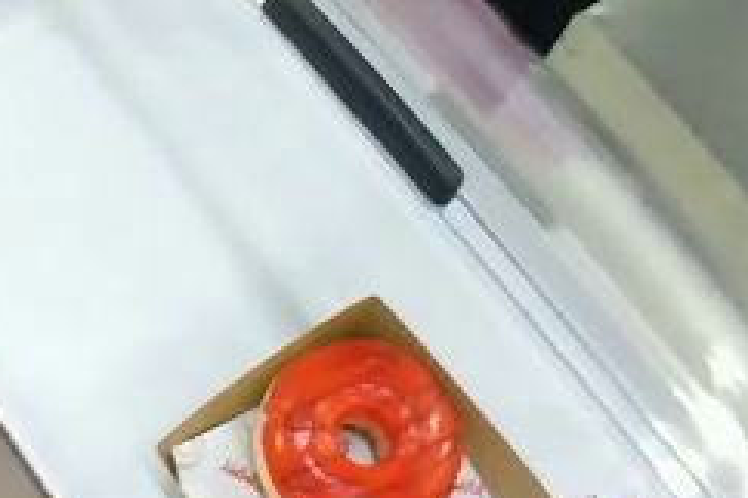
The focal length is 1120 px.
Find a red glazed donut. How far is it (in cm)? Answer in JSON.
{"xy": [372, 391], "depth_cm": 47.9}
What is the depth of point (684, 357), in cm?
35.5
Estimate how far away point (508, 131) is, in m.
0.373
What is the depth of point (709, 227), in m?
1.787
